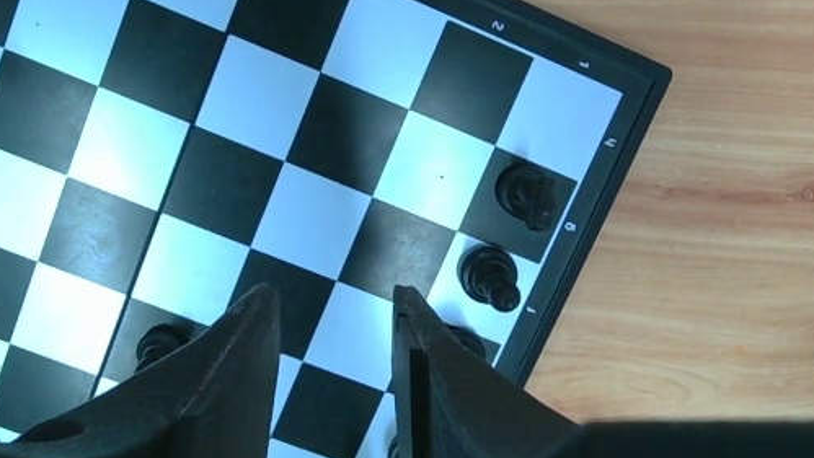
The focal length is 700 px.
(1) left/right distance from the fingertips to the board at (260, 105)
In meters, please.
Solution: 0.028 meters left
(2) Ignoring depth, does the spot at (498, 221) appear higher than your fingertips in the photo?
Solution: yes
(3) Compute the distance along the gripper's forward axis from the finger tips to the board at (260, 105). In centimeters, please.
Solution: 9.4 centimeters
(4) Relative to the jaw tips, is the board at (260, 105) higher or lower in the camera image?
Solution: higher
